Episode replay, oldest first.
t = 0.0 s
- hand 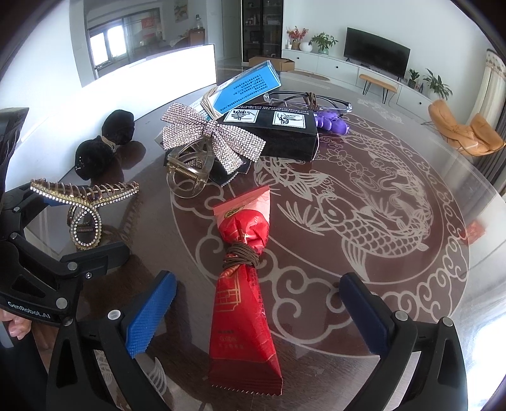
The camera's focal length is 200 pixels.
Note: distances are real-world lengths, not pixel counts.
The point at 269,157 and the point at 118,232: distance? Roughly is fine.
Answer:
About 0.19 metres
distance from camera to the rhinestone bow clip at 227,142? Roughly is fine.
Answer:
About 0.18 metres
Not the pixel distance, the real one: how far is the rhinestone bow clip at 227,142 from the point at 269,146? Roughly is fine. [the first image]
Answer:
About 0.06 metres
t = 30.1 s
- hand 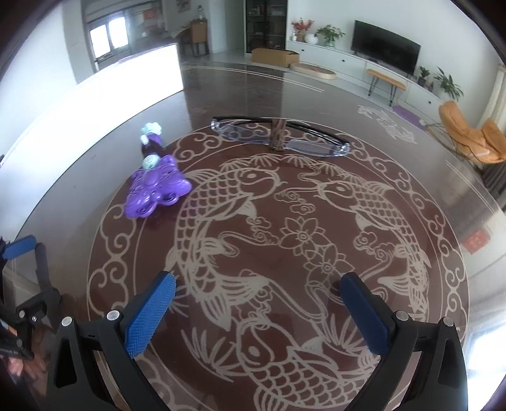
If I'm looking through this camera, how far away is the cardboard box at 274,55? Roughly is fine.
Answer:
About 2.33 metres
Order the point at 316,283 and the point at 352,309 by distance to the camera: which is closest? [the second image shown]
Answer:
The point at 352,309
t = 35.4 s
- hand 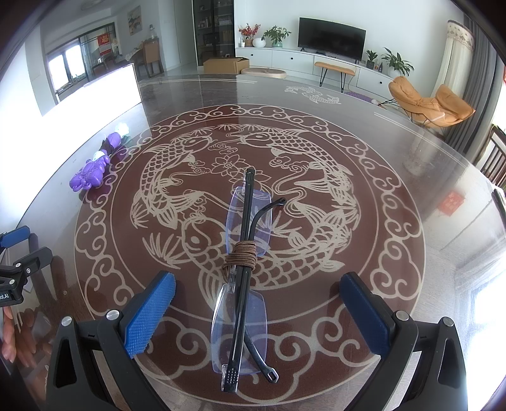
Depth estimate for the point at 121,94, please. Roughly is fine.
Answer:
About 0.33 metres
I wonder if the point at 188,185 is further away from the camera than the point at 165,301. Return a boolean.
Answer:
True
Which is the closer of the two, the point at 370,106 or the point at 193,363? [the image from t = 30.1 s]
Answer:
The point at 193,363
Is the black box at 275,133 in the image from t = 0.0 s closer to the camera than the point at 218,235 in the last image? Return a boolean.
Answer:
False
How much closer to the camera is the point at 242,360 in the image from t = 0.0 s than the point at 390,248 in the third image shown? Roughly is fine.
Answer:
0.08 metres
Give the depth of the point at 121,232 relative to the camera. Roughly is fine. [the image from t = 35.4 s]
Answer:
About 0.17 metres
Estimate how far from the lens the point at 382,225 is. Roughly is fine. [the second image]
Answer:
About 0.15 metres
